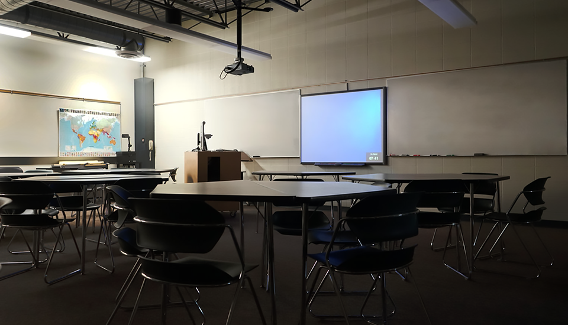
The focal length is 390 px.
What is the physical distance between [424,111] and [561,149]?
6.23ft

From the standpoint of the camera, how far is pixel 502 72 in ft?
18.5

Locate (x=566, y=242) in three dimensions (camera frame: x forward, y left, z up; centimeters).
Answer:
(434, -314, -89)

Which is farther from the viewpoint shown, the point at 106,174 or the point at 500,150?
the point at 500,150

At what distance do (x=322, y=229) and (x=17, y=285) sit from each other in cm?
238

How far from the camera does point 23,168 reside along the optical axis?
845cm

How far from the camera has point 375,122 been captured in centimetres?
674

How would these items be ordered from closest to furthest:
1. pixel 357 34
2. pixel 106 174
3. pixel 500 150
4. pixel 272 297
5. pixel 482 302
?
pixel 272 297, pixel 482 302, pixel 106 174, pixel 500 150, pixel 357 34

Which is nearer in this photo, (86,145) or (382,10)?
(382,10)

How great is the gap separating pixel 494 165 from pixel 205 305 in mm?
4895

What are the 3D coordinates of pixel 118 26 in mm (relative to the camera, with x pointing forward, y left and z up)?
(9141, 3879, 3188)

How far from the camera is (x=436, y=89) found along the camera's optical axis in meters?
6.16

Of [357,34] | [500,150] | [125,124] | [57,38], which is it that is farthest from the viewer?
[125,124]

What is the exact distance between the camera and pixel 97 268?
344 cm

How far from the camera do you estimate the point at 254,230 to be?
527 centimetres

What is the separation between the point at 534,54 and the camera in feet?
17.7

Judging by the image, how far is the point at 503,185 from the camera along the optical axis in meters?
5.75

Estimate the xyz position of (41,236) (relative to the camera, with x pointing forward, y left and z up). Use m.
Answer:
(4.62, 2.87, -0.87)

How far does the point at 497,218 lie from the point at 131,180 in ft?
9.98

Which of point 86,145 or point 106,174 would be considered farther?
point 86,145

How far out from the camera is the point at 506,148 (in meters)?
5.64

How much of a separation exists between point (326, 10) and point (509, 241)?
199 inches

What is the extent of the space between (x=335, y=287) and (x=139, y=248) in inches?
43.4
